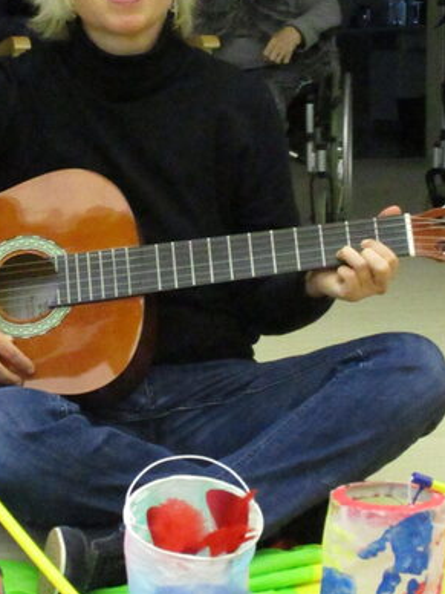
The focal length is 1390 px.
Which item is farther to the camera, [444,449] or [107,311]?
[444,449]

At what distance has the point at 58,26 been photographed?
187 cm

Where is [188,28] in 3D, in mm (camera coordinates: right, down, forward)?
(-46, -370, 1914)

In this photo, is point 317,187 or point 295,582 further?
point 317,187

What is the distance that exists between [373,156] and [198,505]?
26.8 ft

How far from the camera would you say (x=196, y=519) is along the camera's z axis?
138 centimetres

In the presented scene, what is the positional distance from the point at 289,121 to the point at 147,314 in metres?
3.29

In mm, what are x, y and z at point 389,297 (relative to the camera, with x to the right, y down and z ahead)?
(473, 2, 3987)

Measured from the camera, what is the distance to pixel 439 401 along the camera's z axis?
175 centimetres

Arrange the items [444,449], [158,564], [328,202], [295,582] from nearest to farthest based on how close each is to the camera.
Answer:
[158,564] < [295,582] < [444,449] < [328,202]

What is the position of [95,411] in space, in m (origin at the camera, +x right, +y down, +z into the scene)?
(-0.17, 0.15, 1.82)

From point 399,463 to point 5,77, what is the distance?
89 cm

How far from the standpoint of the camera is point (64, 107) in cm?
187

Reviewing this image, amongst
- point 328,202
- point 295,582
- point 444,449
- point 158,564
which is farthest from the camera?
point 328,202

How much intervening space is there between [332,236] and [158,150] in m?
0.30

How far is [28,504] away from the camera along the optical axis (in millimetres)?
1680

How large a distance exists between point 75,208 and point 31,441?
1.11ft

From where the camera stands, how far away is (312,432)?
5.60 ft

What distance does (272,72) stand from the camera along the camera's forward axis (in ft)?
15.5

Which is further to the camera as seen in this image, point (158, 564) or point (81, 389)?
point (81, 389)

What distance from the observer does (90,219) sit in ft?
5.93

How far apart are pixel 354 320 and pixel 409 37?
23.0ft

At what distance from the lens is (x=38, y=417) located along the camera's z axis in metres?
1.67
